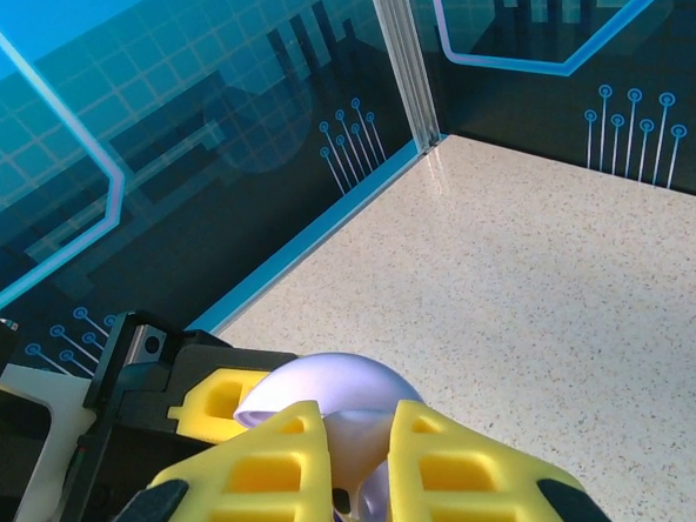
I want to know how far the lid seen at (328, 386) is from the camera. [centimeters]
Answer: Roughly 10.4 centimetres from the viewpoint.
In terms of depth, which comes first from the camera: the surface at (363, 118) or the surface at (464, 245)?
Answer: The surface at (464, 245) is closest.
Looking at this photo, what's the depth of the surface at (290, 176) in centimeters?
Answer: It's 77.0 centimetres away.
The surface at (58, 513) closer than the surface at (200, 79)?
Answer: Yes
